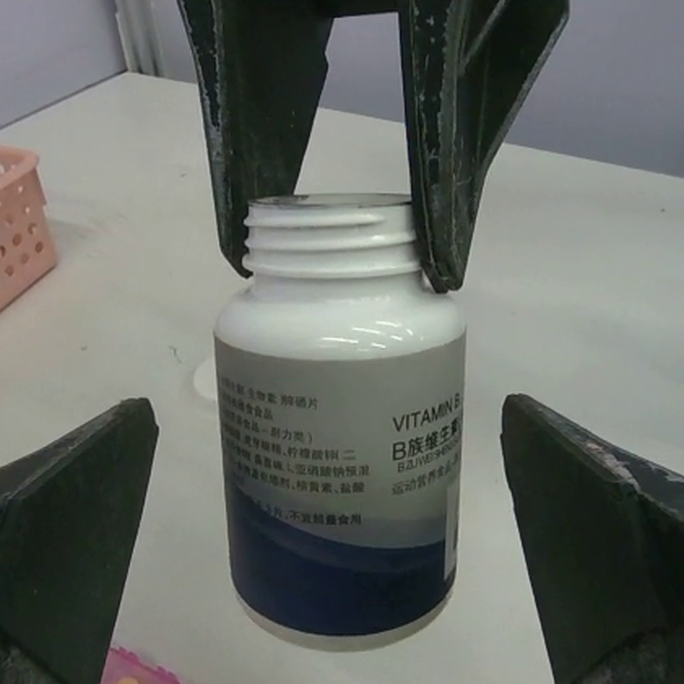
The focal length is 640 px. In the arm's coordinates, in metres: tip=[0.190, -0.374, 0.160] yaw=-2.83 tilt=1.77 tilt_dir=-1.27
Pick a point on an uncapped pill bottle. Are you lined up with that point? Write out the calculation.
Uncapped pill bottle: pixel (340, 476)
Spot straight below the gripper: (348, 678)
Offset right in the picture ≈ 0.004 m
Offset up in the picture ≈ -0.038 m (measured parallel to the ground, though from here the point appears above the landing spot)
Picture right, in the arm's axes = (cos(yaw), sin(yaw)) = (cos(-2.83), sin(-2.83)) = (-0.952, -0.307)
Picture up, in the arm's axes = (-sin(yaw), cos(yaw)) = (0.307, -0.952)
Move = offset right · picture right + offset up · picture up = 0.004 · (-0.952, -0.307) + (-0.038) · (0.307, -0.952) = (-0.015, 0.035) m
Target = tip + move = (0.190, -0.374) + (-0.015, 0.035) = (0.175, -0.339) m
Length of the move = √((-0.015)² + 0.035²) = 0.038 m
Lined up (within 0.02 m)? 0.038 ≥ 0.02, so no
